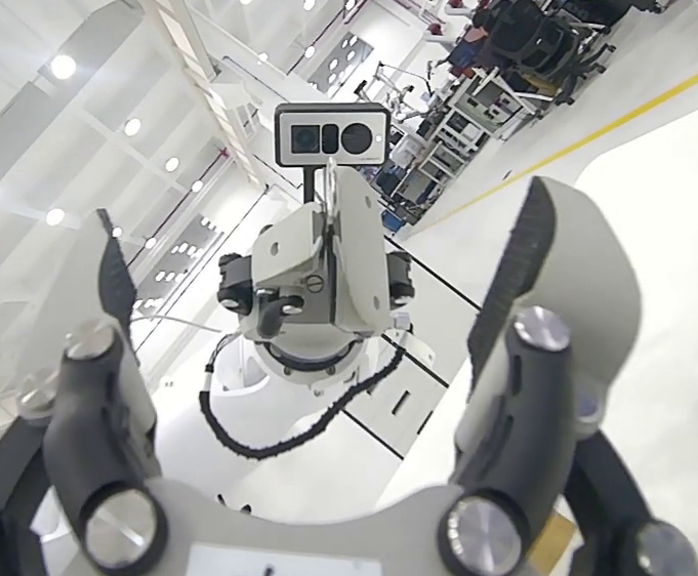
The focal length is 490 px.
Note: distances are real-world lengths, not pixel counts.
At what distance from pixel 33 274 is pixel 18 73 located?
2492 millimetres

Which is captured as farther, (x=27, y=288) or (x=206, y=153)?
(x=206, y=153)

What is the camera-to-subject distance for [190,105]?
537.5cm

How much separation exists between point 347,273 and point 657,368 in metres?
0.248

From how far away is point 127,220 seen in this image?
5.851 metres

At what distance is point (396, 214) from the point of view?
6.262 meters

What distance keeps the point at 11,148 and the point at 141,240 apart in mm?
2861

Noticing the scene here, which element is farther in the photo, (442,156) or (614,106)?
(442,156)

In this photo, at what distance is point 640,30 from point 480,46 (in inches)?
53.02

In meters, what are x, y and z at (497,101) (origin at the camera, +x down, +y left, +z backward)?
(-2.034, -1.700, -5.244)

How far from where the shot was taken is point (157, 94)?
4741 millimetres

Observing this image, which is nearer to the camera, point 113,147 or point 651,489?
point 651,489

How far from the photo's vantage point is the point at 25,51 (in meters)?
2.927

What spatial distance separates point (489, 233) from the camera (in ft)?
12.766

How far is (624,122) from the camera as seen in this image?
117.45 inches

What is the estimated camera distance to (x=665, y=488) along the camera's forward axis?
29.5cm

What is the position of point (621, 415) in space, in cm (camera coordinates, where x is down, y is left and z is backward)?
(8.2, -18.4, -36.0)

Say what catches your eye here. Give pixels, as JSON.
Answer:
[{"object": "narrow bright strip", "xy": [327, 191]}]
